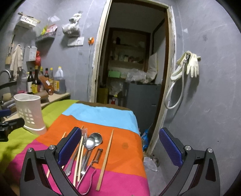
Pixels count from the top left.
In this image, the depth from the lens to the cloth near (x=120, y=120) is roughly 40.6 centimetres.
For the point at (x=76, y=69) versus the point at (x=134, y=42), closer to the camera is the point at (x=76, y=69).
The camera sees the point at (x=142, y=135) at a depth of 125.6 centimetres.
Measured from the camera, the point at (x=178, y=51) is 68.8 centimetres away.
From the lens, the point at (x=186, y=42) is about 59.7 centimetres away.
